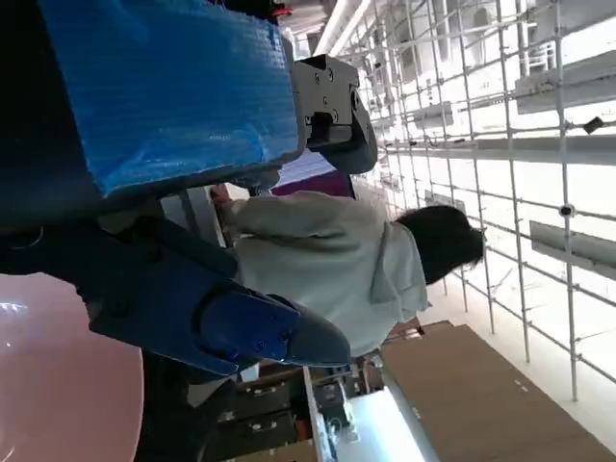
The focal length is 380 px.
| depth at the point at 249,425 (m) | 3.13 |
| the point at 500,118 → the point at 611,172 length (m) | 1.15 |
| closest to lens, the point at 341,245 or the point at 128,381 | point at 128,381 |
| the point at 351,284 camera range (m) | 0.83 |
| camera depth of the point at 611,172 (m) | 2.72 |
